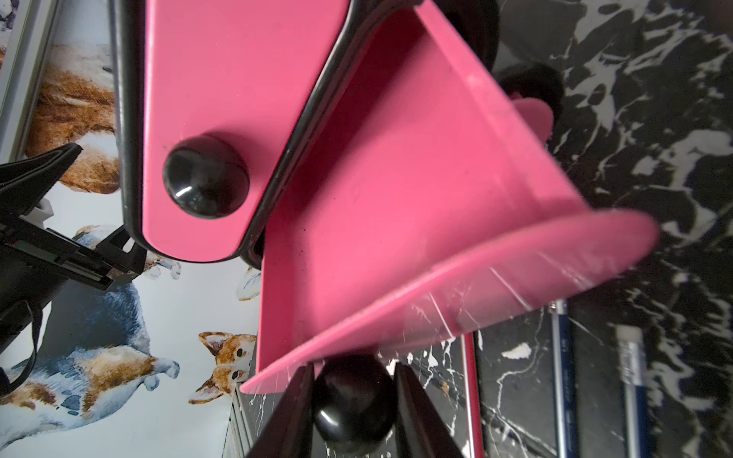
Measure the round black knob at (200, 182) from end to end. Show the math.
Real size ≈ 2.9 cm
Opposite edges: (178, 205), (233, 150)
Apparent size = √((233 − 178)² + (205 − 150)²) = 78 px
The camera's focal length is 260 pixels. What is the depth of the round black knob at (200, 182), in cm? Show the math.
Depth = focal length × real size / apparent size = 260 × 2.9 / 78 = 9.7 cm
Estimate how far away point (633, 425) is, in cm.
9.8
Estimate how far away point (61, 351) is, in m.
0.436
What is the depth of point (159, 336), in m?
0.511
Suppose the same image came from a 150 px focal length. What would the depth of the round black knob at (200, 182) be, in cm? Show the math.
Depth = focal length × real size / apparent size = 150 × 2.9 / 78 = 5.6 cm
